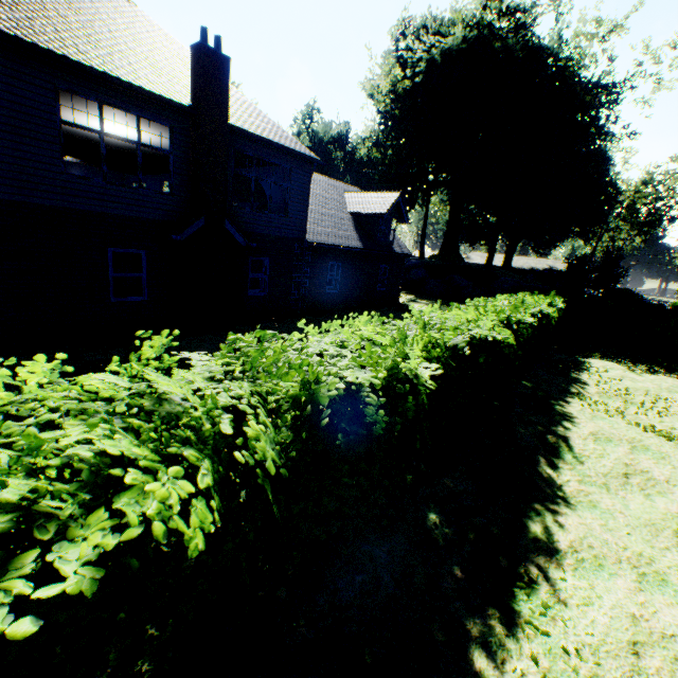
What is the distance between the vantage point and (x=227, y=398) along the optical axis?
260 centimetres

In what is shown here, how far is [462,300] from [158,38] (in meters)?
27.6

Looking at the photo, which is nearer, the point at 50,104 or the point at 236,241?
the point at 50,104

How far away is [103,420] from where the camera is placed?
2121 mm

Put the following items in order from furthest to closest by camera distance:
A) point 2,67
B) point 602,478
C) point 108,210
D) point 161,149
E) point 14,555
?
point 161,149 → point 108,210 → point 2,67 → point 602,478 → point 14,555

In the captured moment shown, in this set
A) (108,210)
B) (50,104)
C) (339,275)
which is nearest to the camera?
(50,104)

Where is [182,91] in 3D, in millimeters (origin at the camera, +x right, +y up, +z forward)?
(-4966, 7861, 10773)

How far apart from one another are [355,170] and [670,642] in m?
66.3

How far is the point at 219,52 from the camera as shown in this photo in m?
10.4

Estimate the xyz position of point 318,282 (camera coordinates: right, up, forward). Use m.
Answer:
(-1.06, 2.90, 17.36)

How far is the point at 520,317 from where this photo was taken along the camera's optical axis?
9.08 m

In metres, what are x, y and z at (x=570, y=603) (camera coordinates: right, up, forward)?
(2.74, -3.13, 4.01)

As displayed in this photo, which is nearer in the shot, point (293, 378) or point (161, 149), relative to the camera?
point (293, 378)

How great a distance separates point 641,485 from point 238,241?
12.8 metres

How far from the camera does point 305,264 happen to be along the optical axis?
1628cm

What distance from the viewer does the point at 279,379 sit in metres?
3.33

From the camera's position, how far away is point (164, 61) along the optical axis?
11344 millimetres

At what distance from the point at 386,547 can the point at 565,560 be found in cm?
252

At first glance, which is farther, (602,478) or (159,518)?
(602,478)

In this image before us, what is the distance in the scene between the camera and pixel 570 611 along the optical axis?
391 cm

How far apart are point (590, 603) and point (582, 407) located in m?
6.62

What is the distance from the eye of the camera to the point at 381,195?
2105cm

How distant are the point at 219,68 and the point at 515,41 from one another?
35.2 m
